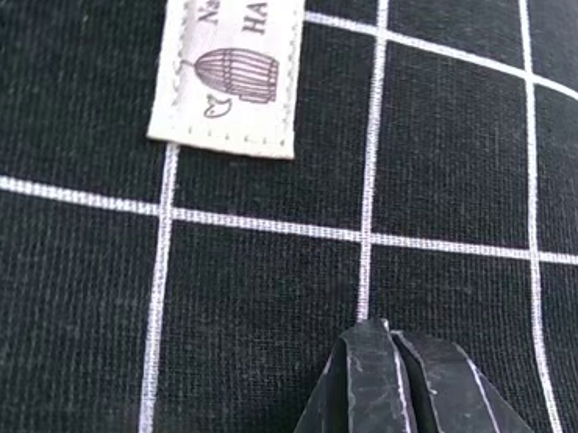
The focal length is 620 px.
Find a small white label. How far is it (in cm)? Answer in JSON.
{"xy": [235, 17], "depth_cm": 10.3}
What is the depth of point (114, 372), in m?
0.086
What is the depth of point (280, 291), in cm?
9.9
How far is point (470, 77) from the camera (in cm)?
12.4
